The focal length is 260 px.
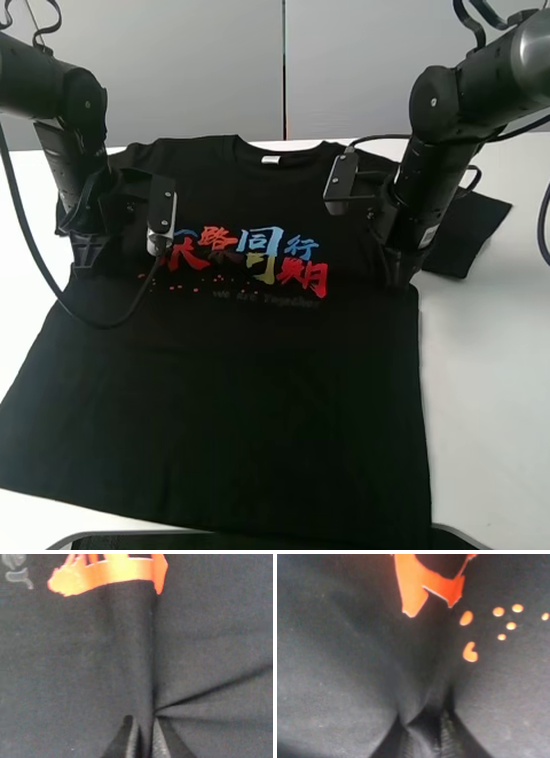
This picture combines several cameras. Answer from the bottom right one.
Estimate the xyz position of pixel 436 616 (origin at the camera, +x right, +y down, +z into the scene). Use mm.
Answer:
(9, -16, 105)

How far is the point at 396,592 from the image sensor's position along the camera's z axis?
103mm

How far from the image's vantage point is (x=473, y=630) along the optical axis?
0.109 metres

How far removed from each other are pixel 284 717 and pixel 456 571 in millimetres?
104

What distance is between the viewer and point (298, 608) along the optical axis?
0.348 feet

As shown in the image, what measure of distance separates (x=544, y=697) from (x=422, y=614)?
0.068 meters

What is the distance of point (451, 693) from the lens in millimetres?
121

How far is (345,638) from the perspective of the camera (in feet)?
0.370

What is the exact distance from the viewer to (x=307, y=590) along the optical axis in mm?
104

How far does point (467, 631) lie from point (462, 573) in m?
0.024

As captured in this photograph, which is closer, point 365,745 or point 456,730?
point 456,730

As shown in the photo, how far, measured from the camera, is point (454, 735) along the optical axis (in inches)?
3.79

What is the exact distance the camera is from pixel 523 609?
4.07 inches

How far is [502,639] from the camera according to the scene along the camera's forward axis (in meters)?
0.110

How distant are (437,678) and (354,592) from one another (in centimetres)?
5.0

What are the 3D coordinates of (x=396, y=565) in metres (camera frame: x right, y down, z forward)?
(-0.006, -0.033, 0.097)

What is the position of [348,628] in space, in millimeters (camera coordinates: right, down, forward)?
(-27, -11, 111)

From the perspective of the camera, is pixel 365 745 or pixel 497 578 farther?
pixel 365 745

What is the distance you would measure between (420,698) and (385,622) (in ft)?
0.127

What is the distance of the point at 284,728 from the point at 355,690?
0.139 ft
